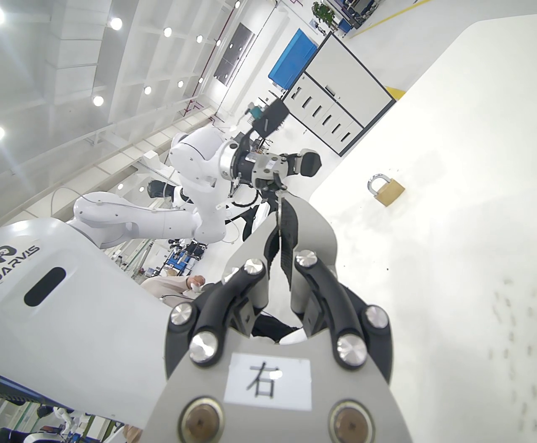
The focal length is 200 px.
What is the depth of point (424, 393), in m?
0.18
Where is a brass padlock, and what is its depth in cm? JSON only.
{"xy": [390, 189], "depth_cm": 34.3}
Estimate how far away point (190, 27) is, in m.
3.80
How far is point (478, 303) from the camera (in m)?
0.18
